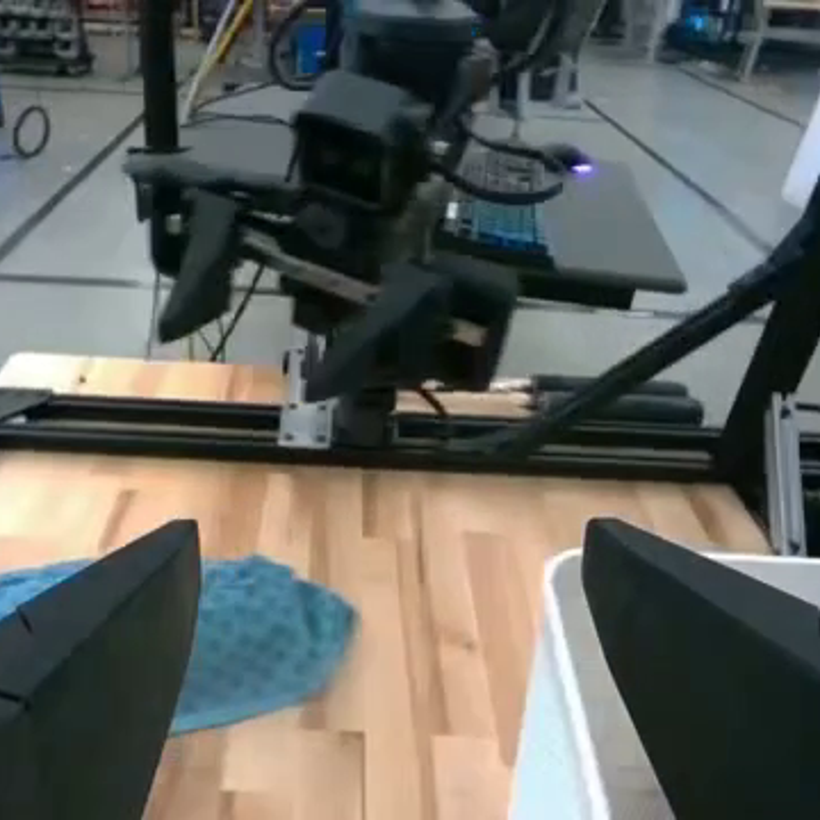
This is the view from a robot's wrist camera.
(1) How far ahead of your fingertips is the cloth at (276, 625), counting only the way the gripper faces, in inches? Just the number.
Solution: 12.7
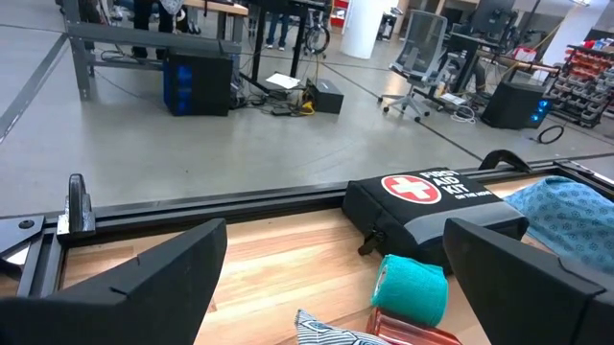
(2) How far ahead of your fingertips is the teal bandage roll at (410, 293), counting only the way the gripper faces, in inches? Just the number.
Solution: 4.1
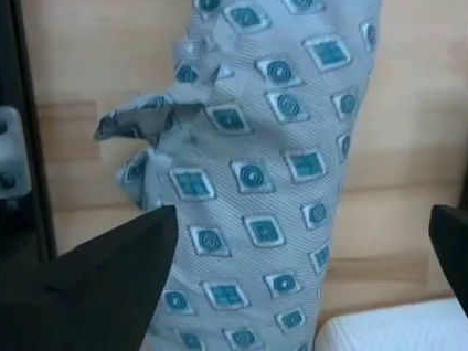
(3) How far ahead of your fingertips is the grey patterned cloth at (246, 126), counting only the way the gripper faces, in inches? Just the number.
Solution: 2.4
